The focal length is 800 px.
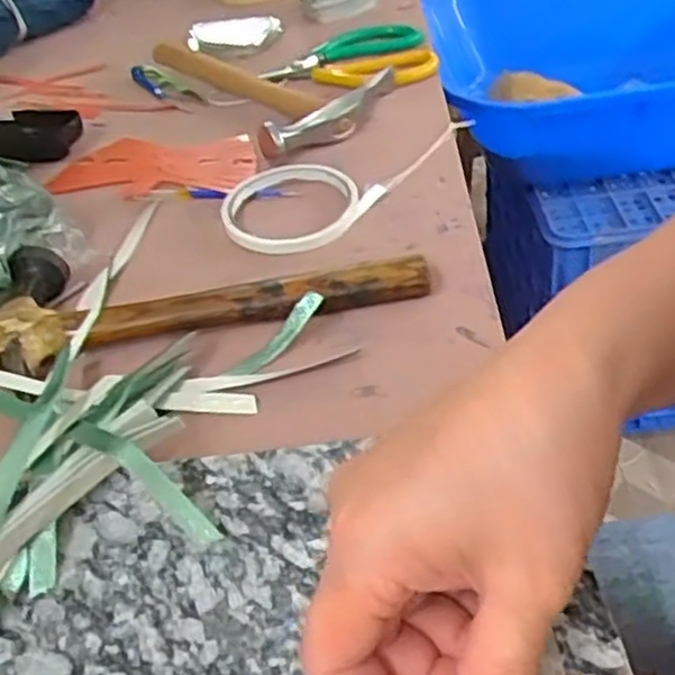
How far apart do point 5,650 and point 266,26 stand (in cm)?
64.8

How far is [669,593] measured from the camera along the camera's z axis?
392mm

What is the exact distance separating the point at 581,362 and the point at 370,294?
21.7cm

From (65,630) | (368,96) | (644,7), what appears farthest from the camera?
(644,7)

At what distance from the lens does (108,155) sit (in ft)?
2.04

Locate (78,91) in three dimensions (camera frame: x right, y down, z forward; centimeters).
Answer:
(-24.1, -22.9, 74.5)

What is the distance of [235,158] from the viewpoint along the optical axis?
1.931 feet

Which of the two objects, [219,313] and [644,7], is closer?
[219,313]

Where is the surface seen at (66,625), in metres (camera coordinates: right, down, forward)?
(-0.099, 0.105, 0.290)

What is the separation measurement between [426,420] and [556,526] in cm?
4.5

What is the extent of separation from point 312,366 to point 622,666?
0.20m

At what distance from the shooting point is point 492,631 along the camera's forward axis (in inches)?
8.76

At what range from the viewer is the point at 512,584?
0.706 feet

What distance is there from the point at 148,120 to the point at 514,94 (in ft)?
2.33

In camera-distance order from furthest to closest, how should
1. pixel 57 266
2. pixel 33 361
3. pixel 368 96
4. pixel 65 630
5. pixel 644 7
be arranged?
pixel 644 7
pixel 368 96
pixel 57 266
pixel 33 361
pixel 65 630

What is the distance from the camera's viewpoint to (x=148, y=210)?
1.808 ft

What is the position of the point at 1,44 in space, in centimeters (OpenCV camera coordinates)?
(-34.7, -30.2, 82.7)

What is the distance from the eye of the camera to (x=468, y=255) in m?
0.46

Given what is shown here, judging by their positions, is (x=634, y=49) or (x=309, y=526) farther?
(x=634, y=49)

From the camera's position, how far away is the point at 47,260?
464 millimetres

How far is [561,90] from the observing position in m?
1.21

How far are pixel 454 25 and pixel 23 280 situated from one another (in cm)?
103.8

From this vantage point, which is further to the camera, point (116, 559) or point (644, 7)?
point (644, 7)
